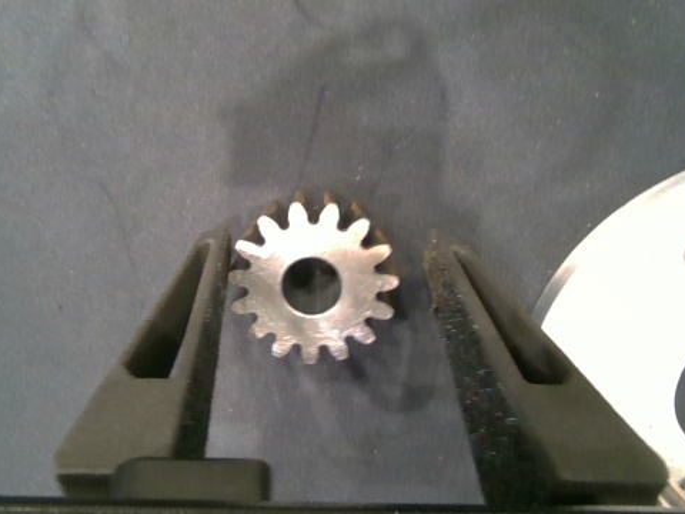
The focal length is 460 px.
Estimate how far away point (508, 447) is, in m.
0.075
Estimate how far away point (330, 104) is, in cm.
12.5
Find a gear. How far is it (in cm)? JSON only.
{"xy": [310, 243], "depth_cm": 12.1}
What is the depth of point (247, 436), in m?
0.156
